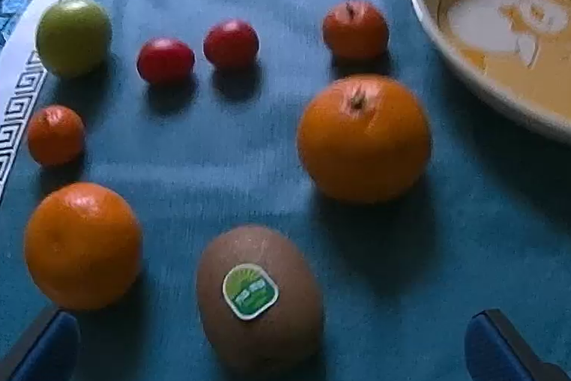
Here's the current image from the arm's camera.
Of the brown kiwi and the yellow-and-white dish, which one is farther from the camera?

the yellow-and-white dish

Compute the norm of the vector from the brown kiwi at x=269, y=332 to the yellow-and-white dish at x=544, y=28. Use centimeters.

approximately 26.0cm

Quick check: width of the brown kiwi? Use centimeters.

approximately 4.7cm

